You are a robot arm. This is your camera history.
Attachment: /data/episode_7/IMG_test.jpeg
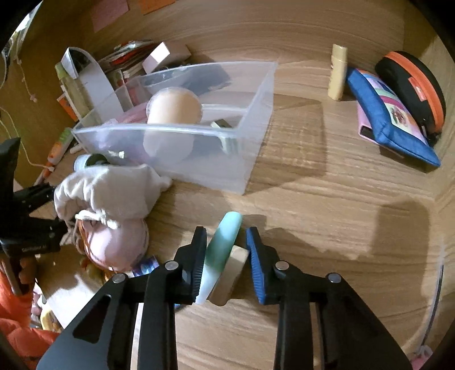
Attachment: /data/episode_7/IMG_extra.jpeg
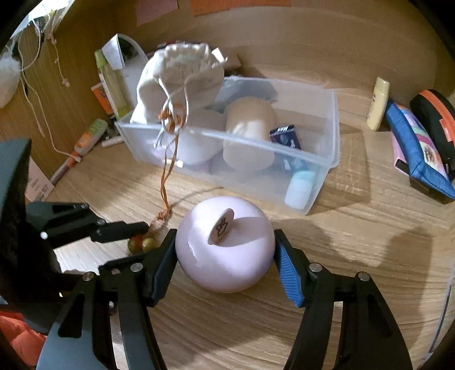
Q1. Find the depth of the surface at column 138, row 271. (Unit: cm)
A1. As far as I can tell, the surface at column 138, row 271 is 7.0 cm from the camera.

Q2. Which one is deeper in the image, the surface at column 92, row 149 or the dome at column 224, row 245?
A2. Between the dome at column 224, row 245 and the surface at column 92, row 149, the one lying at greater depth is the surface at column 92, row 149.

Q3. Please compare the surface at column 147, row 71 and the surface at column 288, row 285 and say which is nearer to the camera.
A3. Between the surface at column 147, row 71 and the surface at column 288, row 285, the one closer to the camera is the surface at column 288, row 285.

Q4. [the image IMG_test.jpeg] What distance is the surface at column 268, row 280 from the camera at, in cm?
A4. Looking through the camera, the surface at column 268, row 280 is about 7.0 cm away.

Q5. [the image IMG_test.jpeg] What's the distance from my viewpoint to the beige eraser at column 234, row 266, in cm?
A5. The camera sees the beige eraser at column 234, row 266 at a depth of 10.4 cm.

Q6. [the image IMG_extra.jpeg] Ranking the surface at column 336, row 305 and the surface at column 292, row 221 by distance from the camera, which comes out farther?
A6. Ranking the surface at column 336, row 305 and the surface at column 292, row 221 by depth, the farther comes out as the surface at column 292, row 221.

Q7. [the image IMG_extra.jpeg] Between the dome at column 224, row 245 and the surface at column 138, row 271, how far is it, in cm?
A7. Going straight from the surface at column 138, row 271 to the dome at column 224, row 245 covers 4.5 cm.

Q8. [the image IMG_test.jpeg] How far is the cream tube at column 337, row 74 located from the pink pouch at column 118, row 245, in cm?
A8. distance from the cream tube at column 337, row 74 to the pink pouch at column 118, row 245 is roughly 35.3 cm

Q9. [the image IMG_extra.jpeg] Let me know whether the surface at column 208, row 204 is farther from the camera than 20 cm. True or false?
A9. false

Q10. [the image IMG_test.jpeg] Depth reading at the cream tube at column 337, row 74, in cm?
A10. The cream tube at column 337, row 74 has a depth from the camera of 19.1 cm.

